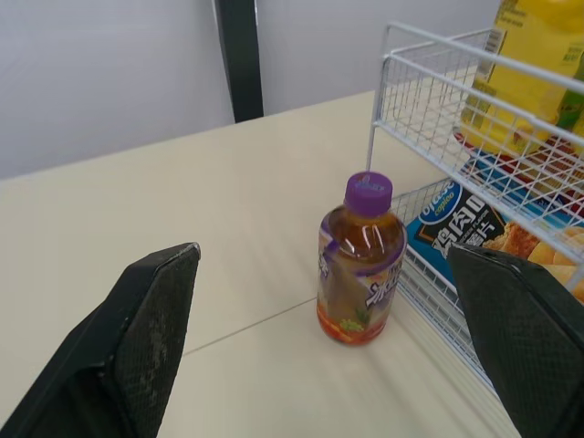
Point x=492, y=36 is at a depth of 0.227 meters.
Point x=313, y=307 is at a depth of 0.346 meters.
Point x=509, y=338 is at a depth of 0.075 meters.
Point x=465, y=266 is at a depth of 0.094 meters.
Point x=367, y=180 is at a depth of 0.234 meters.
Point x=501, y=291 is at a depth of 0.078 meters.
